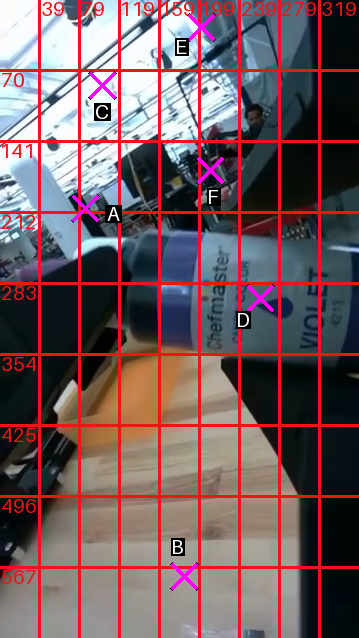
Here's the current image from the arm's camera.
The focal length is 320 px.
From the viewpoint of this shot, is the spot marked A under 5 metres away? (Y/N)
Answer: Y.
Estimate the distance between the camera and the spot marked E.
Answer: Roughly 3.69 metres.
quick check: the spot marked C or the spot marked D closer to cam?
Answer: The spot marked D.
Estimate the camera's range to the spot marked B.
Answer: Roughly 0.31 metres.
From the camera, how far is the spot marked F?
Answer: Roughly 3.97 metres.
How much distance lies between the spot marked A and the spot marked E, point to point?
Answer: Roughly 2.52 metres.
